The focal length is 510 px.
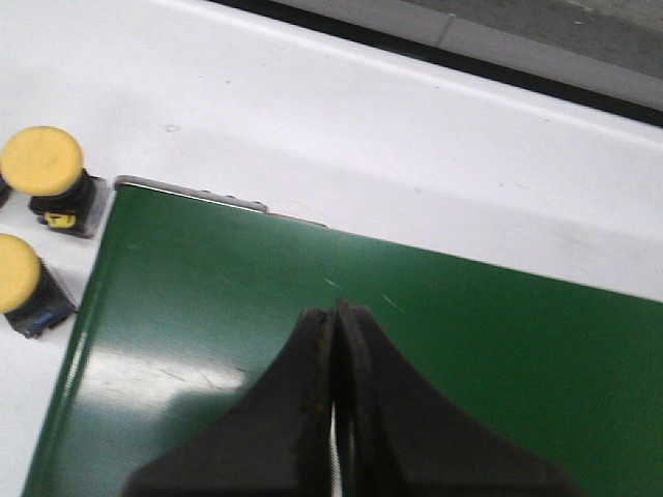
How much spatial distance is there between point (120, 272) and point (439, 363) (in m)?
0.166

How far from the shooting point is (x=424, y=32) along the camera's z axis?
401mm

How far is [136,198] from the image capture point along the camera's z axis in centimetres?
26.1

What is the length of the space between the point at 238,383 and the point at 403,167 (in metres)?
0.207

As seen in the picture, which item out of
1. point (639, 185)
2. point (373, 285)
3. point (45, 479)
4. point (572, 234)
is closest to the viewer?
point (45, 479)

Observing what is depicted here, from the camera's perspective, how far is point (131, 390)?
232mm

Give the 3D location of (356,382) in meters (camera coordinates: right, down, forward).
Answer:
(0.004, 0.024, 0.080)

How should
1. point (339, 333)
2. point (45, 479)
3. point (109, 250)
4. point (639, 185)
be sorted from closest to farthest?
point (339, 333) → point (45, 479) → point (109, 250) → point (639, 185)

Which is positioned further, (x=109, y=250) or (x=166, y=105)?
(x=166, y=105)

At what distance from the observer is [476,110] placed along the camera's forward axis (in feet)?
1.356

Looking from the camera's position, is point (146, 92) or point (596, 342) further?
point (146, 92)

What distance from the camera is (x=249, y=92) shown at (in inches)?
14.79

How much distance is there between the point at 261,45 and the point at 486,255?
9.10 inches

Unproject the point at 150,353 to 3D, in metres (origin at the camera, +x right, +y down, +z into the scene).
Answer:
(-0.085, 0.059, 0.239)

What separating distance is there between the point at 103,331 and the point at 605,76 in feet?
1.317

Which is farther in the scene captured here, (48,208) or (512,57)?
(512,57)

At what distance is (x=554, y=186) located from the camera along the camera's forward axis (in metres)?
0.403

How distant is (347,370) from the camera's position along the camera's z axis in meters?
0.093

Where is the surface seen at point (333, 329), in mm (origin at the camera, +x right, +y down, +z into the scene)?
(0, 20, 99)

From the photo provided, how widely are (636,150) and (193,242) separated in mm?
376

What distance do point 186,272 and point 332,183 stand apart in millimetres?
142

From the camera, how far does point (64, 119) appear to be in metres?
0.340

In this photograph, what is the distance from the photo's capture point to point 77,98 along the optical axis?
0.347 metres
